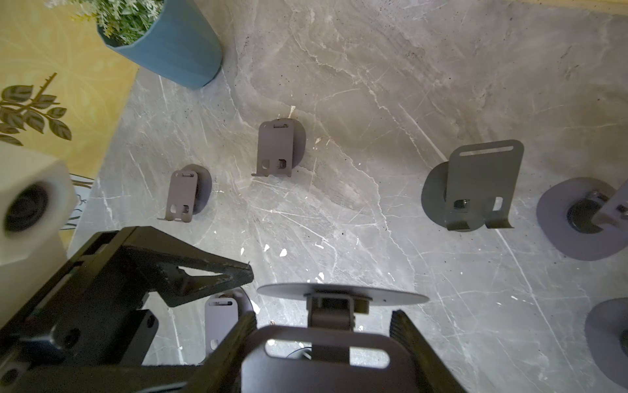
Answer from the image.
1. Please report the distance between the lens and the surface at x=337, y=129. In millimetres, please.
336 mm
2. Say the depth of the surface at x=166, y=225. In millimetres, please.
396 mm
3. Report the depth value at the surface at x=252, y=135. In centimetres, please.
37.3 cm
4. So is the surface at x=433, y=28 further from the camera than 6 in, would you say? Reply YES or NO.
YES
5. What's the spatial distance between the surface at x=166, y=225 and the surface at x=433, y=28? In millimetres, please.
524 mm
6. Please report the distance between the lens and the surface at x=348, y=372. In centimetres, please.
6.4 cm
